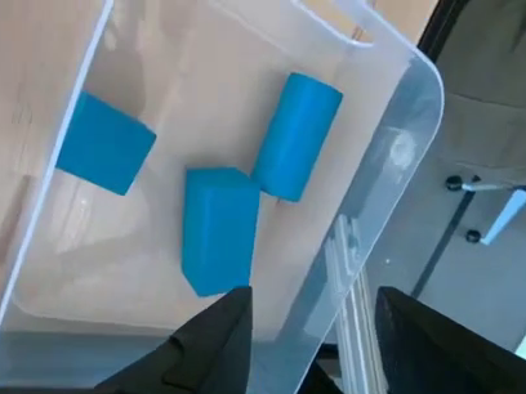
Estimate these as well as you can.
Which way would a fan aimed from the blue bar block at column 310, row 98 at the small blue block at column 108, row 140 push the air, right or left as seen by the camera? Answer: left
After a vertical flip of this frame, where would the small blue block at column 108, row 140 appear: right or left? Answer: left
